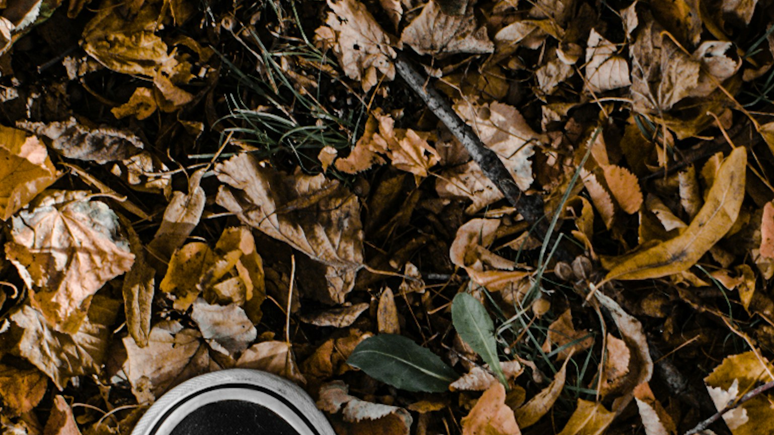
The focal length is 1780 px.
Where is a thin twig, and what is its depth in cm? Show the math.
Position in the image: (544, 230)
Edges: (393, 52), (719, 432)
Size in pixels = sqrt((719 - 393)**2 + (432 - 52)**2) = 501 px
True size ~ 18.6 cm
Depth = focal length * true size / size in pixels = 1780 * 18.6 / 501 = 66.1 cm
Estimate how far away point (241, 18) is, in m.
0.662
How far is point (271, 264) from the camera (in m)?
0.670
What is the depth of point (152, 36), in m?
0.659
